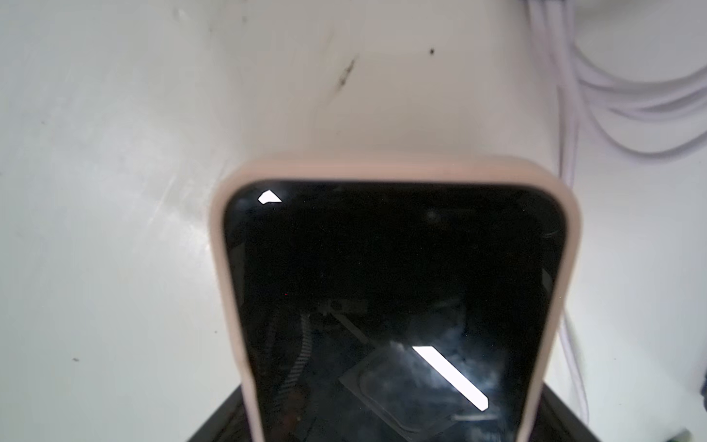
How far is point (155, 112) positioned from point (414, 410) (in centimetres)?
9.8

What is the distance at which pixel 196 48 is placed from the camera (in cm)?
8.5

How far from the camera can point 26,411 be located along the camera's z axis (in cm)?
14.0

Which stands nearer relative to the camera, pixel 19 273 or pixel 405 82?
pixel 405 82

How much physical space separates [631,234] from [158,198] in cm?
17.4

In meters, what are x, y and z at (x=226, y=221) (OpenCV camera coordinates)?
(-0.024, 0.000, 0.067)

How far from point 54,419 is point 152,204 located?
0.103 m

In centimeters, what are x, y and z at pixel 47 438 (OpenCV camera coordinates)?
(-12.0, 8.1, 14.8)

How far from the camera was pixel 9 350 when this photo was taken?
12.5cm

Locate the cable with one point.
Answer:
[636,103]

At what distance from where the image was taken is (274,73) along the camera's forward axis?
3.48 inches

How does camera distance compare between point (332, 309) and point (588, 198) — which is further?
point (588, 198)

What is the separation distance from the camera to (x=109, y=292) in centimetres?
11.7

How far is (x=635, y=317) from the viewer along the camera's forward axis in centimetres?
14.7

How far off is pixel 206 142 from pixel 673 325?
22.6 centimetres

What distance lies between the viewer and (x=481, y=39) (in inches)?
3.40

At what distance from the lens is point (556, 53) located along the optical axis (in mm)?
85

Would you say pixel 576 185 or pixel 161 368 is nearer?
pixel 576 185
